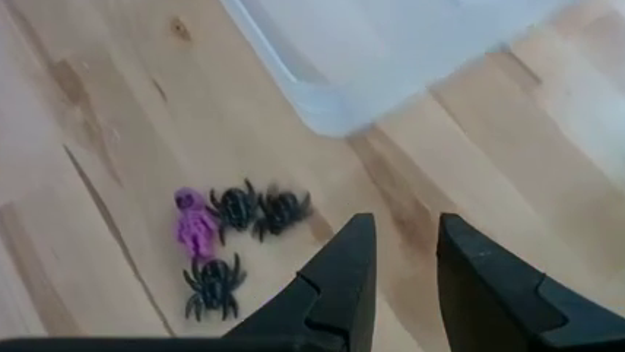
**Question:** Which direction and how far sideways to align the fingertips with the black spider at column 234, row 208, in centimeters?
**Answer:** Left 7.6 cm

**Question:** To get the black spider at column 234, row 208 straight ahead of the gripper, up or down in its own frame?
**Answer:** Down

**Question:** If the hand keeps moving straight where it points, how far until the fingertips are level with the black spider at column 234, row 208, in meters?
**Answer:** Approximately 0.115 m

